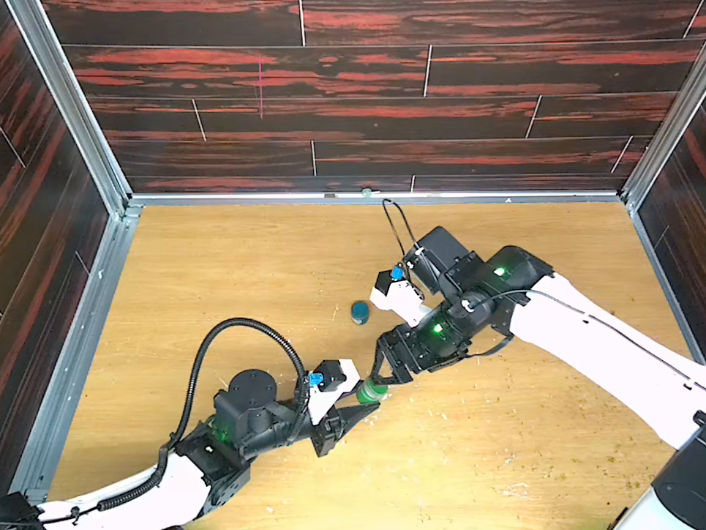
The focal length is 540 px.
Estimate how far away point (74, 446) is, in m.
0.886
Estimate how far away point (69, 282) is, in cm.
106.2
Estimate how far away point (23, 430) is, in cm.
92.6
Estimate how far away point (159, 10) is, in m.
0.898
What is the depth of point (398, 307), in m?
0.713
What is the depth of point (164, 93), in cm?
103.7
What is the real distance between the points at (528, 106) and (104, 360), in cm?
94.1
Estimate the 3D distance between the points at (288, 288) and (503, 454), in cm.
49.8
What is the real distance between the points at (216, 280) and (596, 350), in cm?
78.8
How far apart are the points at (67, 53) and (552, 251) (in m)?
1.019
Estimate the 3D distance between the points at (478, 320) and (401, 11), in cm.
59.0
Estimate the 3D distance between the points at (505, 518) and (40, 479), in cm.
74.0
